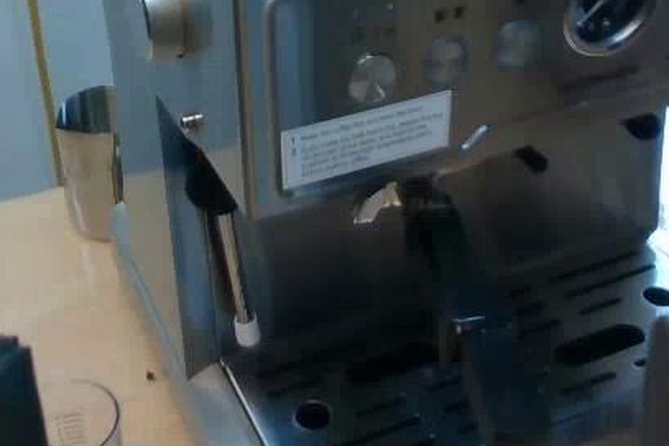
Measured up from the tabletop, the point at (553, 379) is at 5.4 centimetres.
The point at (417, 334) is 5.4 centimetres above the tabletop.
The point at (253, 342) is 7.8 centimetres above the tabletop.
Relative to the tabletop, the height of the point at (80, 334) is 0.0 centimetres.
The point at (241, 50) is 28.8 centimetres above the tabletop.
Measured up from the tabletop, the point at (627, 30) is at 26.4 centimetres.
